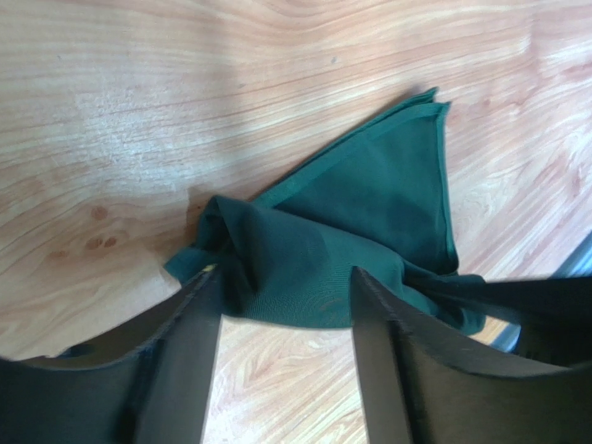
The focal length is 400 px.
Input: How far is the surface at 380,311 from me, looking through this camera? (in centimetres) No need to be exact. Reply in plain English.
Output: Relative to the camera, the surface at 380,311 sits at a depth of 10 centimetres.
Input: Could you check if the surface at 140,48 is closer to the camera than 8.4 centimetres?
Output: no
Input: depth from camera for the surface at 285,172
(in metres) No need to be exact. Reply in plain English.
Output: In this image, the depth of the surface at 285,172 is roughly 0.18 metres.
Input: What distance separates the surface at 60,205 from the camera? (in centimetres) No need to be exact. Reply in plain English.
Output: The camera sees the surface at 60,205 at a depth of 13 centimetres.
